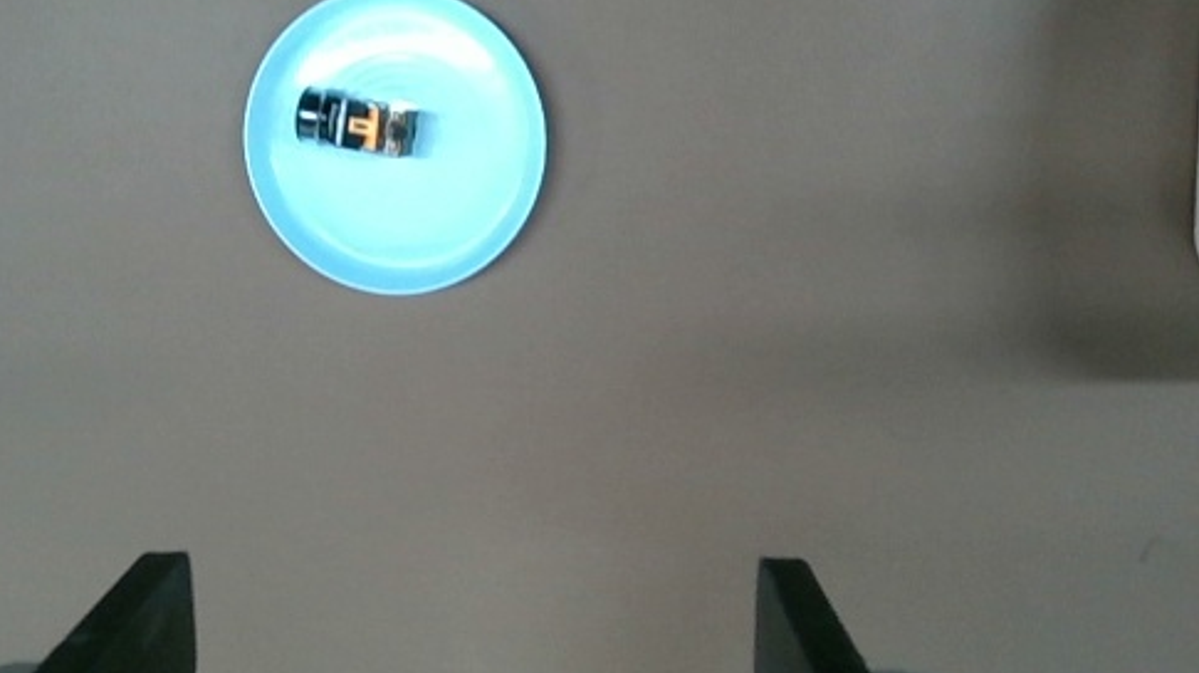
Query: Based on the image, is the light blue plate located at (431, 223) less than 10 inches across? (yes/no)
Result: Yes
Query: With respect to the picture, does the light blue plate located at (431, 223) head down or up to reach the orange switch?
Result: Up
